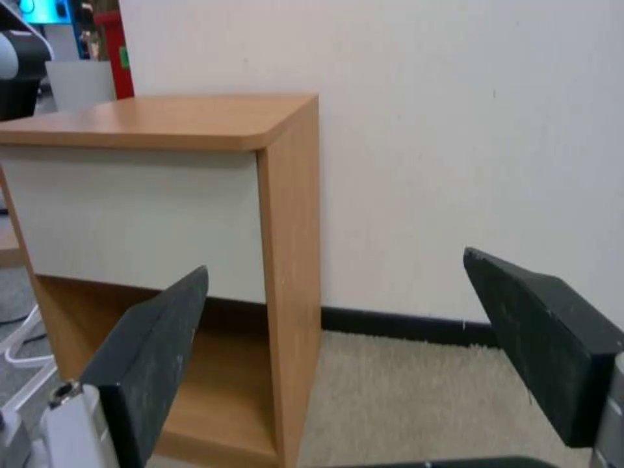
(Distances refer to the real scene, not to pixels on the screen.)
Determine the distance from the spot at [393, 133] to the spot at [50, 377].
Around 86.5 centimetres.
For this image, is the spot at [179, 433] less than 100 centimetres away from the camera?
Yes.
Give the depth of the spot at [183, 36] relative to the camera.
Around 66.8 centimetres.
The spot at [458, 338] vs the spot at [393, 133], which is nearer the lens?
The spot at [393, 133].
